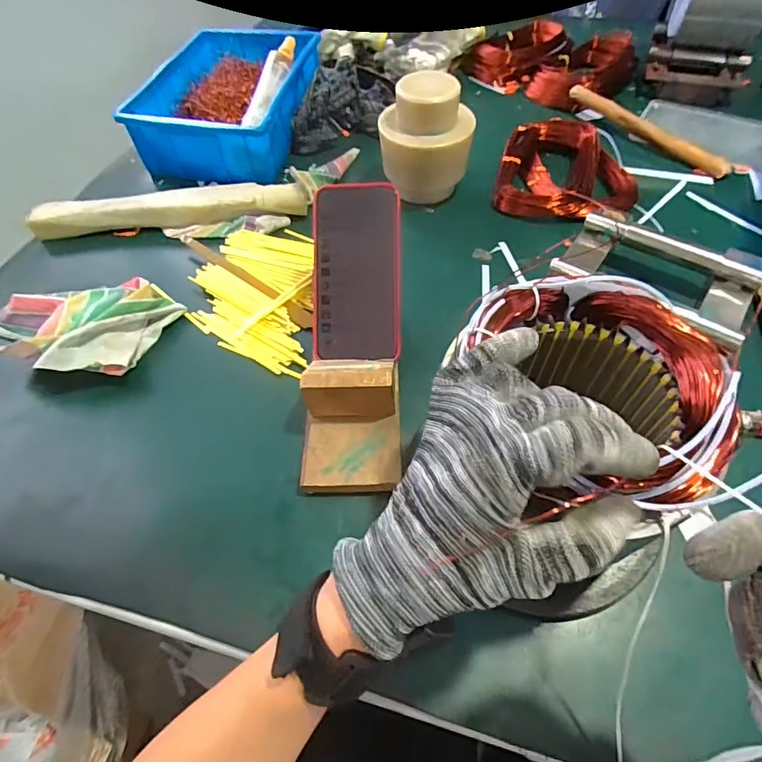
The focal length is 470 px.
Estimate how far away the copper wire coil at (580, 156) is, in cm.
60.4
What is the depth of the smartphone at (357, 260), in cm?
44.0
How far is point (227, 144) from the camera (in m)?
0.643
